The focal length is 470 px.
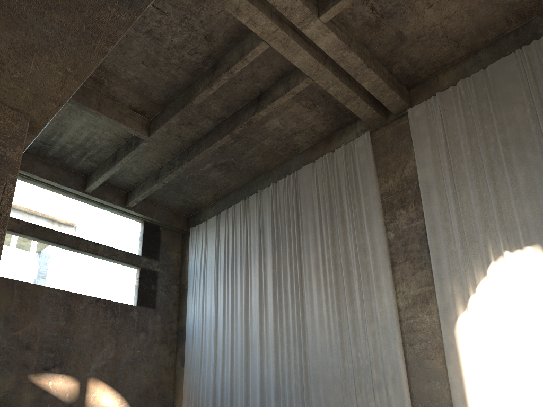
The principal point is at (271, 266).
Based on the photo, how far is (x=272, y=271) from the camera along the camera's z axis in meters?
13.2

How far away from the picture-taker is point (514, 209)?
29.2 feet

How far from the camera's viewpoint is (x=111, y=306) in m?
14.6

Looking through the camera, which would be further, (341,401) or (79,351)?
(79,351)

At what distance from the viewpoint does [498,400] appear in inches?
323

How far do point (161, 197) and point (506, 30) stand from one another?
36.5 feet

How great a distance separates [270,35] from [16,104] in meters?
6.63

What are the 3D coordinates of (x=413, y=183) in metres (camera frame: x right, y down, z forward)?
(3.30, -1.94, 10.85)

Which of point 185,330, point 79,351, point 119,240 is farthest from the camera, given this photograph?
point 119,240

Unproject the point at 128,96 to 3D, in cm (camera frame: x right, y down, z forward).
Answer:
(-355, -424, 1158)

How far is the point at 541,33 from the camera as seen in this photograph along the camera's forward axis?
9578 millimetres

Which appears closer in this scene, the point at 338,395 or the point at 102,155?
the point at 338,395

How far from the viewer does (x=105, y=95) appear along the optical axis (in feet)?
37.9

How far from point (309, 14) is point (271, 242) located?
626 centimetres

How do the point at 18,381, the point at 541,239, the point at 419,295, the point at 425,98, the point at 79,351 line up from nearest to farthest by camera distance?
the point at 541,239, the point at 419,295, the point at 425,98, the point at 18,381, the point at 79,351

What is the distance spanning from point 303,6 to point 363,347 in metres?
7.07

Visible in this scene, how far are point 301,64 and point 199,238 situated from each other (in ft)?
25.6

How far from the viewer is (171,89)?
37.5ft

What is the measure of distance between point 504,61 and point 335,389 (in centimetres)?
799

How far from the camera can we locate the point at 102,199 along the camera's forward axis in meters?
15.0

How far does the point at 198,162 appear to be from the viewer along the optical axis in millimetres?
14293

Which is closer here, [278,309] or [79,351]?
[278,309]

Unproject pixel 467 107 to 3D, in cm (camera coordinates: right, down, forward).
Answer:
(428, -347, 1015)
